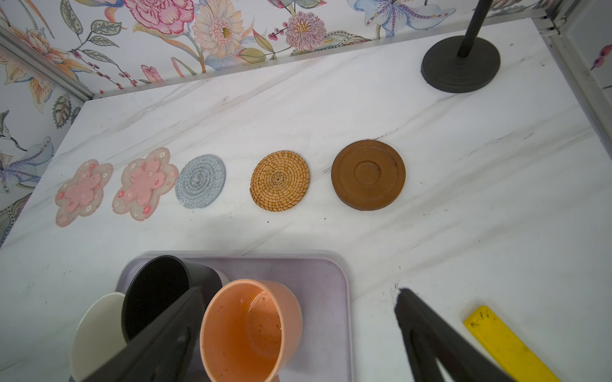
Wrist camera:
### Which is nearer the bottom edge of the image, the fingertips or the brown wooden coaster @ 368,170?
The fingertips.

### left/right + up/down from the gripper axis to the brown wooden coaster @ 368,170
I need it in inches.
Right by 4.2in; down by 1.8in.

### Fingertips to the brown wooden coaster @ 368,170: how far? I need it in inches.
10.6in.

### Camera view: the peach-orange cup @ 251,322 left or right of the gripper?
Left.

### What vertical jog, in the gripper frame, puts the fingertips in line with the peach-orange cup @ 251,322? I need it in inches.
Down by 7.7in.

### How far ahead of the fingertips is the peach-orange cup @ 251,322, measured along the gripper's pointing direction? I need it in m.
0.114m.

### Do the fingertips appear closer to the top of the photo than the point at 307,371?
Yes.

